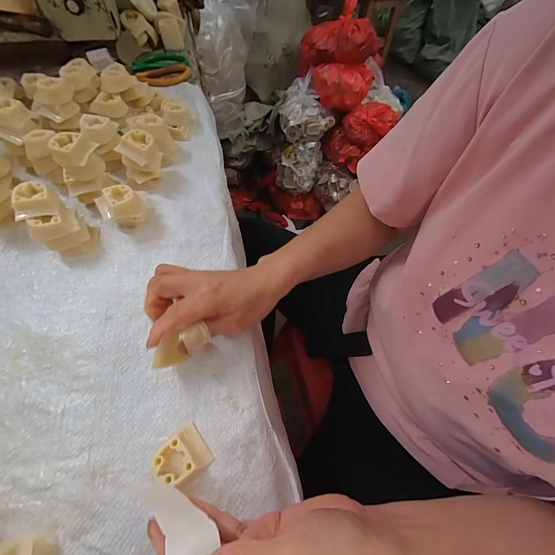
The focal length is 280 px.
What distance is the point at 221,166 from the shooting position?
42.1 centimetres

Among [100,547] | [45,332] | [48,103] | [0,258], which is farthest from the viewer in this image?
[48,103]

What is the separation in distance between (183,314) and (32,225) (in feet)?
0.66

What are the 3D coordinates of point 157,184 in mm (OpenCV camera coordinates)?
(-164, -127, 382)

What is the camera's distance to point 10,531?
210 millimetres

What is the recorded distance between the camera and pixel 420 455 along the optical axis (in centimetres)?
31.8

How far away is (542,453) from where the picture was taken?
7.17 inches

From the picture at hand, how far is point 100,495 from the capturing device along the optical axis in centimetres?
22.2

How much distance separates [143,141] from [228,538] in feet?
1.35

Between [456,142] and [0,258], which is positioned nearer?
[456,142]

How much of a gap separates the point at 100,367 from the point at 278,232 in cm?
37.9

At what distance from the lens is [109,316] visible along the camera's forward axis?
0.970 ft

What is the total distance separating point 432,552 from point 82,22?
79.3cm

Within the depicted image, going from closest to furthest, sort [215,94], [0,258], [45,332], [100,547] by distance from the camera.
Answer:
[100,547] → [45,332] → [0,258] → [215,94]

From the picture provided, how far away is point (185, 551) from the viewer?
0.16m

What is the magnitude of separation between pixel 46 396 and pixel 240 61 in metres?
1.22

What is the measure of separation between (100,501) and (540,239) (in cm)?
37.4

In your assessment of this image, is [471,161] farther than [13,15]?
No

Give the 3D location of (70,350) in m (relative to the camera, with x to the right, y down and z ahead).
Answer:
(-0.204, 0.072, 0.274)

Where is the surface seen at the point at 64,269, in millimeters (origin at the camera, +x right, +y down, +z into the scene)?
(-244, -9, 319)

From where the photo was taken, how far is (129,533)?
0.692 ft

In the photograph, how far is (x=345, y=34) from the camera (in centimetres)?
100.3

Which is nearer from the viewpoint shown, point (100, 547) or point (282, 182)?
point (100, 547)
